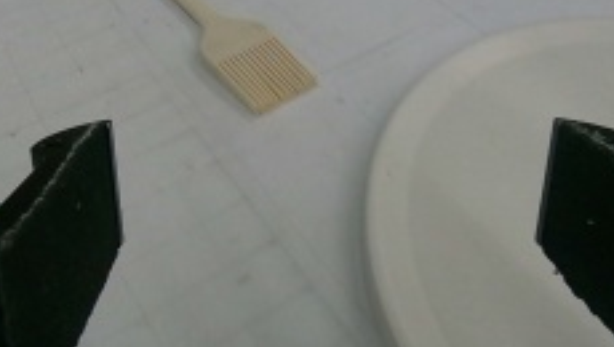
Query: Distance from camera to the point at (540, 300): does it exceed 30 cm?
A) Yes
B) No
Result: B
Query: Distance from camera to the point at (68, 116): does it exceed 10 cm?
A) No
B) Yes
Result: B
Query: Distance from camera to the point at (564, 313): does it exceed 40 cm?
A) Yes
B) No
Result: B
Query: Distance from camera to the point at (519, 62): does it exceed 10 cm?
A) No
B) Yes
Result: B
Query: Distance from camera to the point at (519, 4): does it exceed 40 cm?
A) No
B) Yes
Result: A
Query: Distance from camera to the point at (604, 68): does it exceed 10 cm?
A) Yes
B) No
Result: A
